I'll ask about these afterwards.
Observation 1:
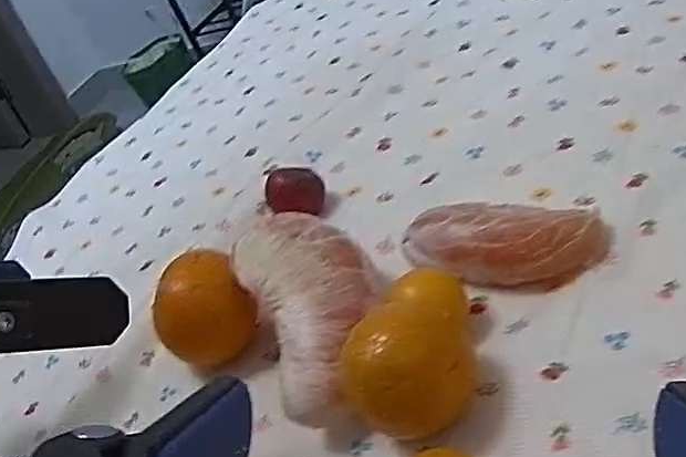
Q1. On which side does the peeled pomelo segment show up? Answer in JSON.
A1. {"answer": "right"}

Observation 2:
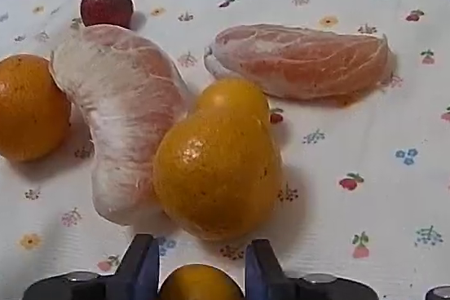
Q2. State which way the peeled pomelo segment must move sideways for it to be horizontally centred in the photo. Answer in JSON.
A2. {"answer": "right"}

